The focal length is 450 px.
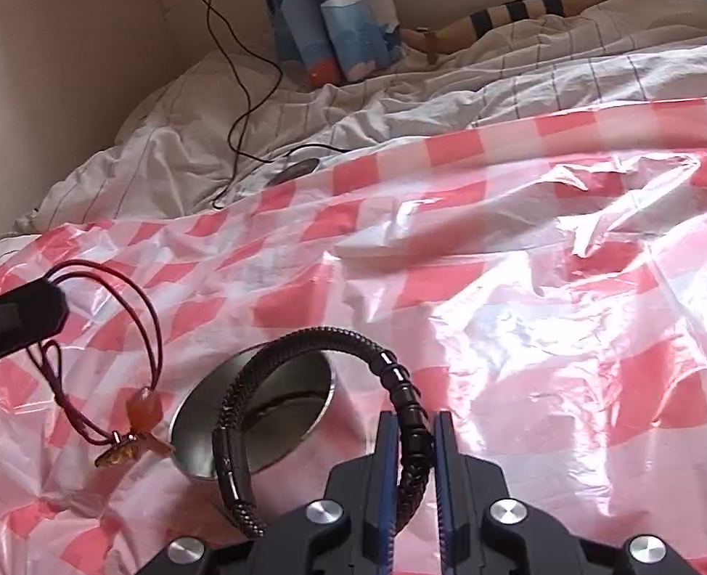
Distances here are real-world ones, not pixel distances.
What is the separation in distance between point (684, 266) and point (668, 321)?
2.38 inches

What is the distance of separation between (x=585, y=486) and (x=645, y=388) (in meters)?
0.056

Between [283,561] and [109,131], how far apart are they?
42.42 inches

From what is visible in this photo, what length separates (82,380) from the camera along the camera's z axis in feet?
1.238

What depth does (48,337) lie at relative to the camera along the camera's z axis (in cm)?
12.9

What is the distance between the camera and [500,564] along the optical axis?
6.4cm

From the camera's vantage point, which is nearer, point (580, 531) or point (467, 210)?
point (580, 531)

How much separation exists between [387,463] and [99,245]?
0.623 metres

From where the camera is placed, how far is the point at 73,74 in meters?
0.786

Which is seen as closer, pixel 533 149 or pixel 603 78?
pixel 533 149

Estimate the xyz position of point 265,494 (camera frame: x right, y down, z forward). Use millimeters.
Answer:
(-42, 91, 183)

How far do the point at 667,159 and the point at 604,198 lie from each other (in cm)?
8.2

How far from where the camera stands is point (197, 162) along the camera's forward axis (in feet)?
2.400

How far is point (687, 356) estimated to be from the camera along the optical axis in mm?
161

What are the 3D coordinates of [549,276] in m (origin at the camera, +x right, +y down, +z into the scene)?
(0.127, -0.009, 0.271)

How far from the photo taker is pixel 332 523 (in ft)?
0.243

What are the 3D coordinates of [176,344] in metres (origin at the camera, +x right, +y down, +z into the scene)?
(-0.148, 0.044, 0.347)

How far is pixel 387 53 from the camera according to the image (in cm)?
78.0

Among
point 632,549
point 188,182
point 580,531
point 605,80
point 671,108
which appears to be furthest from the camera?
point 188,182

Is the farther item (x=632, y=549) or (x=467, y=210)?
(x=467, y=210)

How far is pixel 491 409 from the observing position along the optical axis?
0.198 meters

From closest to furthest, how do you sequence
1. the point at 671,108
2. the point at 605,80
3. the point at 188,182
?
the point at 671,108
the point at 605,80
the point at 188,182

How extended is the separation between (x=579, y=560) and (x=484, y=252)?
274 mm
